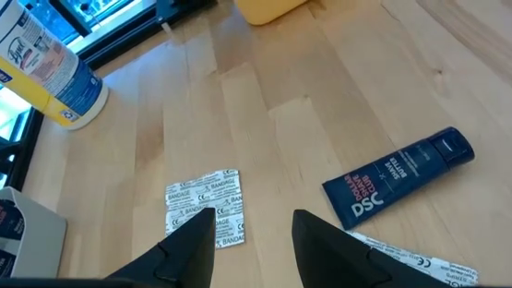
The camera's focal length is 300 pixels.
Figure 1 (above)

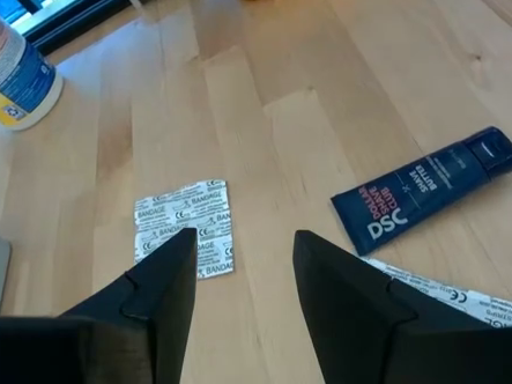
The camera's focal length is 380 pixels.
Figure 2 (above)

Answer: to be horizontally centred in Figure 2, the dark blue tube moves left.
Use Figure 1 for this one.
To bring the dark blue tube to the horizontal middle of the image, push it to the left.
